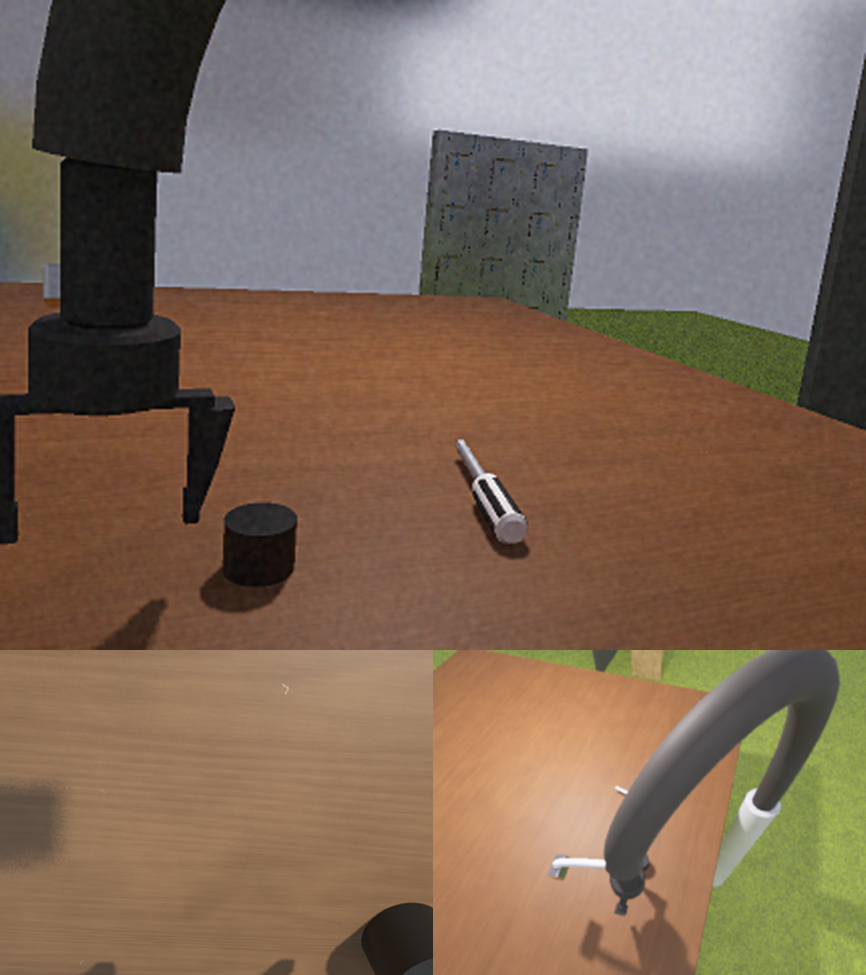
From the camera's viewpoint, the farther of point (166, 842) and point (49, 699) is point (166, 842).
Measured from the camera, the farther of the cap @ (424, 964) and point (215, 952) is point (215, 952).
In the comparison between point (269, 925) and point (200, 736), the closer to the camera is point (200, 736).
Point (167, 939) appears at a camera distance of 16.6 cm.
Seen from the camera, point (205, 944) lies at a depth of 16.7 cm.
